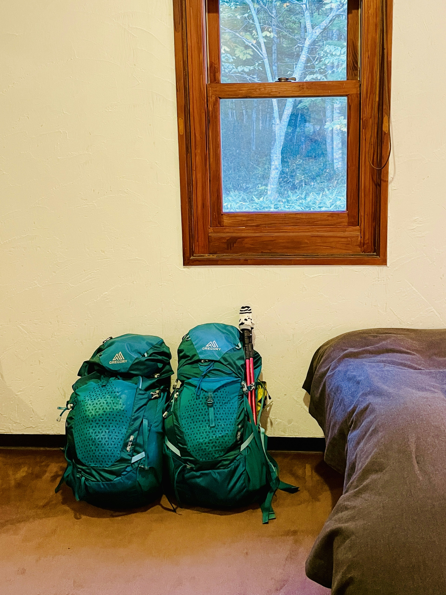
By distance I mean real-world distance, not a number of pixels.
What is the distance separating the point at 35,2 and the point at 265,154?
1.09 meters

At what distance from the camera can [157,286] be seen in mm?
2227

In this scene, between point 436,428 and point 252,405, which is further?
point 252,405

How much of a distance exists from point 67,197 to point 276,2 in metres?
1.15

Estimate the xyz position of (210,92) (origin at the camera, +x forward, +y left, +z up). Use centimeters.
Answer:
(210, 5, 83)

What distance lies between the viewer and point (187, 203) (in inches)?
84.4

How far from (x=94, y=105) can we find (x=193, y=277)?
31.6 inches

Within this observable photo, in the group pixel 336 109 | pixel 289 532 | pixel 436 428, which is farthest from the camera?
pixel 336 109

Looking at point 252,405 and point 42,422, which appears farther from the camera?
point 42,422

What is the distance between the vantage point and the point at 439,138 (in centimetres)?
202

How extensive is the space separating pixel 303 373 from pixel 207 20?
1.49 m

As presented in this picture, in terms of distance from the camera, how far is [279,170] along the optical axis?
7.10 ft

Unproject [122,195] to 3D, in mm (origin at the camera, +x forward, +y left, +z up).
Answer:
(2168, 420, 426)

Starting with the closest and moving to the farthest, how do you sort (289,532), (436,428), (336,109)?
(436,428)
(289,532)
(336,109)

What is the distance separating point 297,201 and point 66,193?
38.3 inches

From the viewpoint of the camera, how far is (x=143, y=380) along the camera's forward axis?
2.01m

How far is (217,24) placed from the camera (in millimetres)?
2078

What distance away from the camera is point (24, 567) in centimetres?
165

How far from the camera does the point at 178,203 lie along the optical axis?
2.16m

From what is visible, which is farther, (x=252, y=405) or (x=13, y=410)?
(x=13, y=410)

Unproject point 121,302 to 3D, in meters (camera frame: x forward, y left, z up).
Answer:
(2.25, 0.44, -0.02)

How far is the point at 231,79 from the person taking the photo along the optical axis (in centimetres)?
212

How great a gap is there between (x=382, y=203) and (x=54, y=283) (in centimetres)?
141
